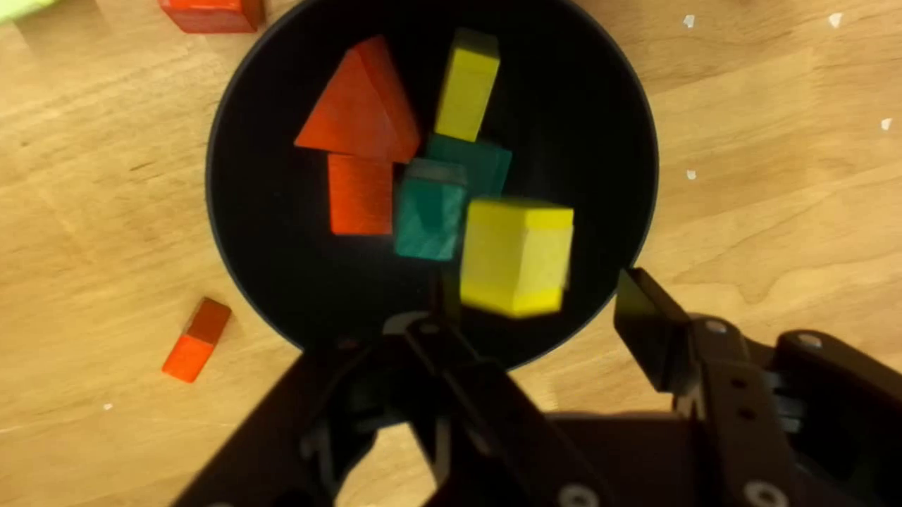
Please, the length of the yellow faceted block seen at (471, 69)? No need to be exact. Say it as you would aloud.
Forty-three millimetres.
distance from camera to the yellow faceted block seen at (471, 69)? No need to be exact. Say it as you would aloud.
Two hundred one millimetres.
Any idea how wide the red block seen at (358, 174) is? No need to be exact. Say it as you would aloud.
Twenty-five millimetres.
How wide is the yellow faceted block seen at (471, 69), so I know how far to open the claw? No need to be exact. Say it as you would aloud.
Nineteen millimetres.
